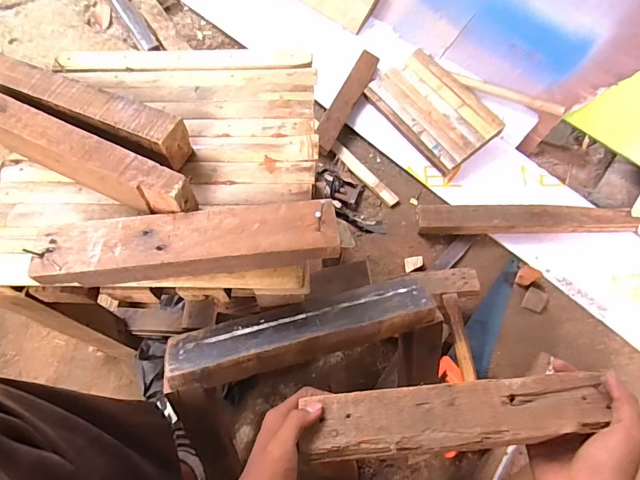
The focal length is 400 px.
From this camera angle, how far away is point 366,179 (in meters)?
1.009

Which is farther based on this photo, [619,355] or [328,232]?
[619,355]

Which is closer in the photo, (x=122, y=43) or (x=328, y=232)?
(x=328, y=232)

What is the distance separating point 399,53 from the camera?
1.111 m

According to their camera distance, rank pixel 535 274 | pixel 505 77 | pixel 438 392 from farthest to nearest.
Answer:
pixel 505 77
pixel 535 274
pixel 438 392

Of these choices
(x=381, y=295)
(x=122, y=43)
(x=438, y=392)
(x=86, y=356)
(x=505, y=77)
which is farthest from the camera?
(x=122, y=43)

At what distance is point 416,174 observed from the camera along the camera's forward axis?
101.5cm

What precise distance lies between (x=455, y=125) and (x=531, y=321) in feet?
1.628

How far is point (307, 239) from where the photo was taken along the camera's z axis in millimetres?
410

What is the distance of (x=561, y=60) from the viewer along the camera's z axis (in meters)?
0.998

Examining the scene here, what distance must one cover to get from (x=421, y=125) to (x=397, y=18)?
39.2cm

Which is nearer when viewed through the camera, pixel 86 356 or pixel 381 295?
pixel 381 295

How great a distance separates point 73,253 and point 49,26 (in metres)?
1.299

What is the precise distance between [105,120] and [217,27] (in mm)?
1034

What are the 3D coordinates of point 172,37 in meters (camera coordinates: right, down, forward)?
(-0.451, -0.619, 1.228)

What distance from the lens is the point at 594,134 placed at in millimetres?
1016

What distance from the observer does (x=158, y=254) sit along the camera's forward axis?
0.402 meters

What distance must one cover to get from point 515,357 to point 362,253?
1.243 feet

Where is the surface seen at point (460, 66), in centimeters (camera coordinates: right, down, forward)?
(39.1, -48.5, 112.0)

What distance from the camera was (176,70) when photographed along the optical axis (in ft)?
1.926

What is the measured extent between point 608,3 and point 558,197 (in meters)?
0.450

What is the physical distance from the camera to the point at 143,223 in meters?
0.418

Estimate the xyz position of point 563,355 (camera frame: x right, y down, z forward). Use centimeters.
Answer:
(51.0, 24.1, 84.1)
